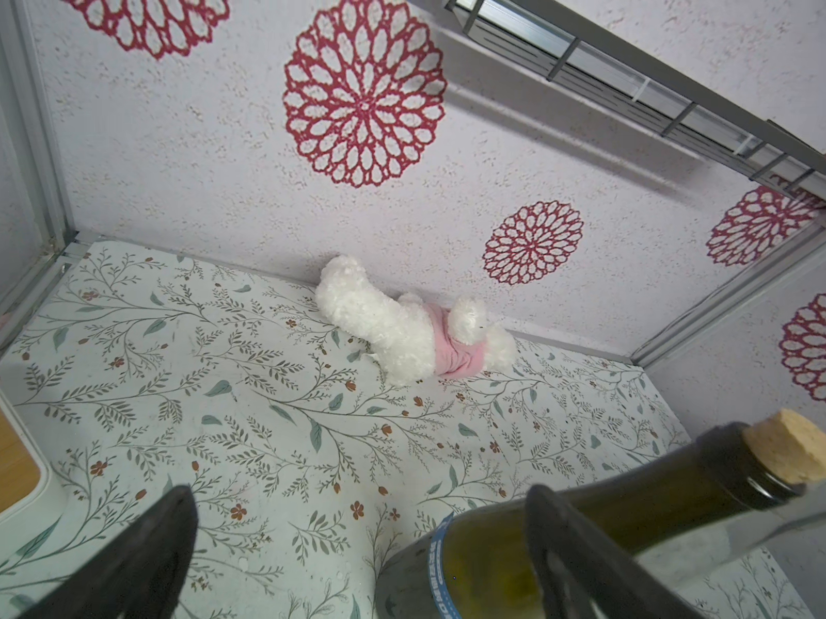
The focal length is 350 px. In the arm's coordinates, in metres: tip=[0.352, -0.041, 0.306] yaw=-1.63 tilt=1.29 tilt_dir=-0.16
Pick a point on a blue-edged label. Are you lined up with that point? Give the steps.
Blue-edged label: at (435, 569)
Where the gripper would land if lowered vertically: below the image
Offset right in the image ≈ 0.116 m
Offset up in the image ≈ 0.022 m
Image right, in the arm's axes = (cos(yaw), sin(yaw)) = (cos(-1.63), sin(-1.63)) = (-0.059, -0.998)
Image up, in the arm's axes = (-sin(yaw), cos(yaw)) = (0.998, -0.059)
Move = offset right * image right + offset up * image up = 0.116 * (-0.059, -0.998) + 0.022 * (0.998, -0.059) = (0.015, -0.117) m
New position = tip + move = (0.352, -0.041) + (0.015, -0.117) = (0.367, -0.158) m
Distance to move = sqrt(0.015^2 + (-0.117)^2) = 0.118 m
Lined up (within 0.02 m)? 0.118 >= 0.02, so no
